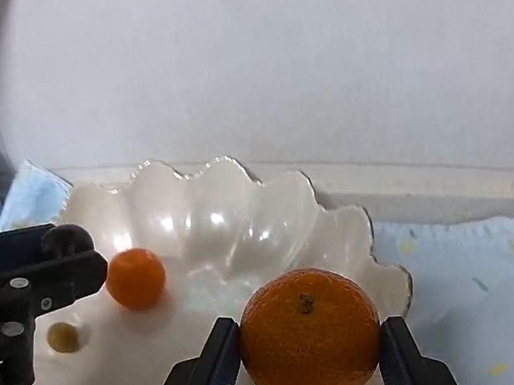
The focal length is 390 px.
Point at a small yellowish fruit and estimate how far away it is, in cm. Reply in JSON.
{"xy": [62, 335], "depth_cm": 21.8}
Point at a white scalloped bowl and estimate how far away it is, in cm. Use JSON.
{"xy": [202, 202], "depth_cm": 30.1}
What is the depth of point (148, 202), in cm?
29.7
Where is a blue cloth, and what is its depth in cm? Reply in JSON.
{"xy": [488, 291], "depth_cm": 27.0}
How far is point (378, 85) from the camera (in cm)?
27.7
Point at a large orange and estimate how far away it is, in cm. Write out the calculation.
Location: (309, 335)
Edges: (239, 335), (378, 342)
Apparent span = sqrt((378 - 239)^2 + (342 - 335)^2) = 139 px
Actual span: about 4.1 cm
Depth = focal length * actual span / apparent span = 390 * 4.1 / 139 = 11.5 cm
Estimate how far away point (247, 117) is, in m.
0.295
